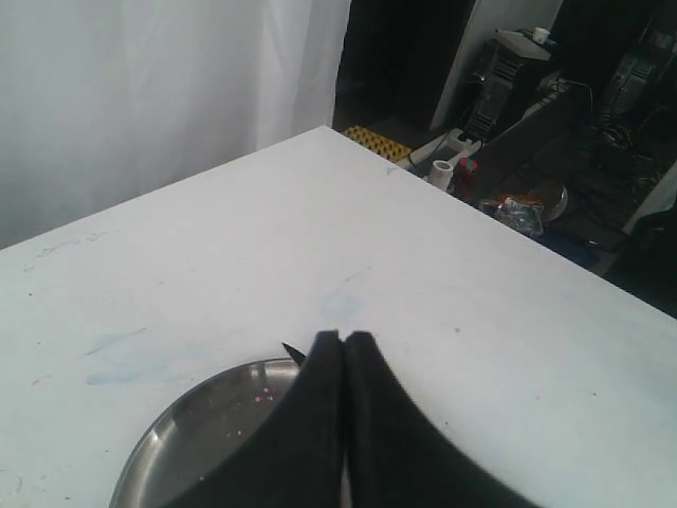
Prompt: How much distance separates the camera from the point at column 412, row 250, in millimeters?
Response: 659 millimeters.

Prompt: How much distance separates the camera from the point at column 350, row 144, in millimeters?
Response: 856 millimeters.

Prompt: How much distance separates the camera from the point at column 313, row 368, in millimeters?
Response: 96 millimeters.

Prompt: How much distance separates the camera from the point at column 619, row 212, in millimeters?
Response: 2320 millimeters.

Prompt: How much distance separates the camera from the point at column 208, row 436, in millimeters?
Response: 412 millimeters.

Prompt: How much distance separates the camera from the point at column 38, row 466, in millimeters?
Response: 374 millimeters.

